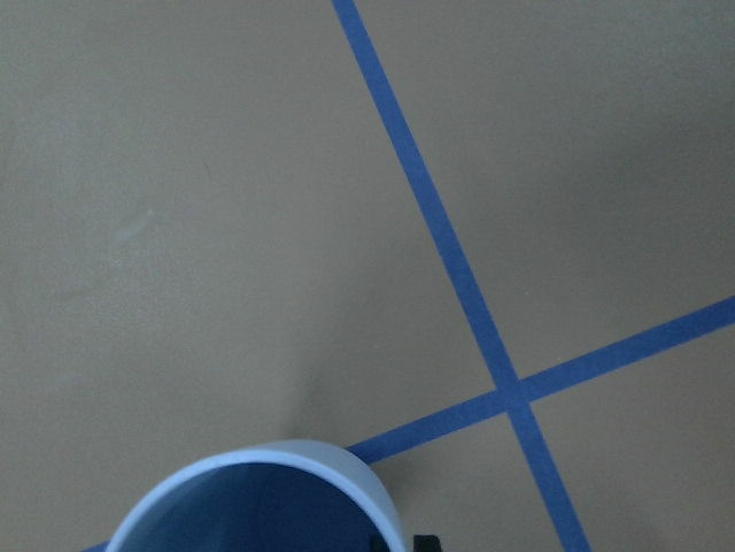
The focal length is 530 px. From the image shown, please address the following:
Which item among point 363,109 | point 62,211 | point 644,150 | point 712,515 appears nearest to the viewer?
point 712,515

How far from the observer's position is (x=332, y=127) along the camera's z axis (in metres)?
0.26

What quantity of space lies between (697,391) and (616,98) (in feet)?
0.43

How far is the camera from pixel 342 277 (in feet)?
0.81

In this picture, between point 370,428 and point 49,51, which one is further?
point 49,51

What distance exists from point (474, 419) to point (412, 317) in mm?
51

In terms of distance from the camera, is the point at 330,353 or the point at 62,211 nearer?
the point at 330,353

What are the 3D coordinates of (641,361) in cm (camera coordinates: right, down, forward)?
(11.3, 3.4, 22.1)

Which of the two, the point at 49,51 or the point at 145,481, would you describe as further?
the point at 49,51

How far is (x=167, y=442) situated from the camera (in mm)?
252

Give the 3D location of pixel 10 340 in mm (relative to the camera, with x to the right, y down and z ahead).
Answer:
(-184, 32, 274)

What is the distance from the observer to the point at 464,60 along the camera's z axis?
0.25 meters

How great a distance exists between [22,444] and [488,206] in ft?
0.84

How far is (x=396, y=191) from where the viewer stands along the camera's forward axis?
249 millimetres

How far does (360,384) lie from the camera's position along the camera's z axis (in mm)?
240

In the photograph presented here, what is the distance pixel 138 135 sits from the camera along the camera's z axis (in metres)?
0.28

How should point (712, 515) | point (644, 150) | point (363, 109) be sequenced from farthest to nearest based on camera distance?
point (363, 109), point (644, 150), point (712, 515)

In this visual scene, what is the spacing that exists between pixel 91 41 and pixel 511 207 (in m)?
0.24

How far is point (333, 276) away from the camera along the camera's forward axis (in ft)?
0.82

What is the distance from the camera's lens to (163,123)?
0.904 ft

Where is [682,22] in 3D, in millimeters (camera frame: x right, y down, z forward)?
(140, -114, 236)

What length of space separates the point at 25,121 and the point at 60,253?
0.08 m

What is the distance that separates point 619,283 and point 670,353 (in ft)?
0.11
